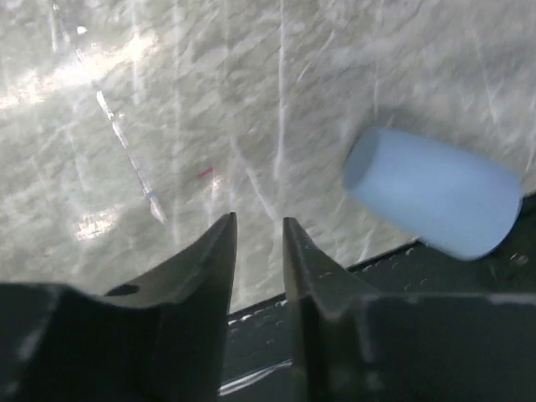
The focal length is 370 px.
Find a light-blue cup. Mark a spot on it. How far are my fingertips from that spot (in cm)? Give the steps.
Where the fingertips would meet: pixel (259, 224), depth ≈ 14.9 cm
Light-blue cup: pixel (452, 197), depth ≈ 23.4 cm
Ahead = object depth - fingertip depth = 23.4 - 14.9 = 8.5 cm
Right of the fingertips ≈ 12.1 cm
Down from the fingertips ≈ -0.7 cm
Total distance = sqrt(ahead^2 + right^2 + down^2) = sqrt(8.5^2 + 12.1^2 + (-0.7)^2) = 14.8 cm
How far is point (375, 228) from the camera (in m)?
0.320
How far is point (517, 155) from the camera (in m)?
0.317
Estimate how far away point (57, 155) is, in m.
0.270
